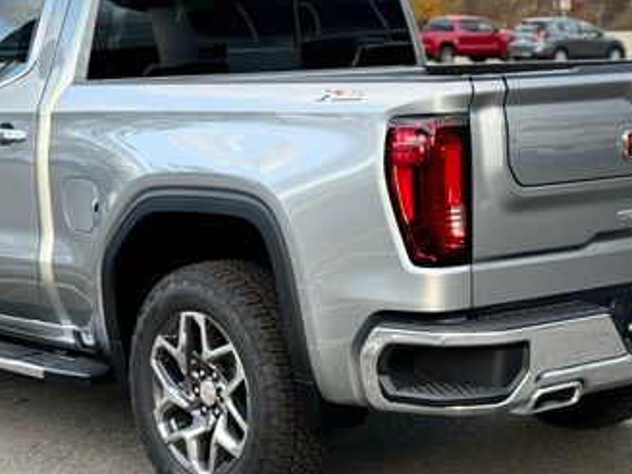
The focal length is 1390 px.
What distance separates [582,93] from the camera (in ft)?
13.2

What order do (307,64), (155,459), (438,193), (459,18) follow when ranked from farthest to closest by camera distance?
(459,18) → (307,64) → (155,459) → (438,193)

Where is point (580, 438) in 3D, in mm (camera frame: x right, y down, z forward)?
(1039, 791, 5496)

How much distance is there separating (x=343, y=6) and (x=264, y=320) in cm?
209

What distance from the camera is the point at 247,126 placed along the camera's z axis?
4305 millimetres

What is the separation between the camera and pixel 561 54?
46674mm

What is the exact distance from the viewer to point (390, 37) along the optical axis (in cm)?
611

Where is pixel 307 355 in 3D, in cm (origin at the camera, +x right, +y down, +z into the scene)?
(-3, 35, 414)

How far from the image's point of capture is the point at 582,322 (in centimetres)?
399

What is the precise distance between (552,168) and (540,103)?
0.19 meters

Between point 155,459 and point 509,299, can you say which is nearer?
point 509,299

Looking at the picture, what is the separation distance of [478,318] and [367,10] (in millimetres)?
2477

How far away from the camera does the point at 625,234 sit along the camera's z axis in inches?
166

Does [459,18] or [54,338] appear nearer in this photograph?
[54,338]

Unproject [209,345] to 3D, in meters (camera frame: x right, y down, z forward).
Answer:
(-0.35, 0.36, 4.55)

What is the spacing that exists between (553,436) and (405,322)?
1833mm

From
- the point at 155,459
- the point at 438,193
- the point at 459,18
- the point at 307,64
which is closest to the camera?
the point at 438,193

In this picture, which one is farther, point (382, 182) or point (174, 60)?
point (174, 60)

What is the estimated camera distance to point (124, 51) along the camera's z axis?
5209mm

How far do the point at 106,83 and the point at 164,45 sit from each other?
494 millimetres

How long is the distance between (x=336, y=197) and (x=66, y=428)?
2.21m

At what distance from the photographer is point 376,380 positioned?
3.97 metres

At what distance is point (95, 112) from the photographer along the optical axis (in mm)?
4826
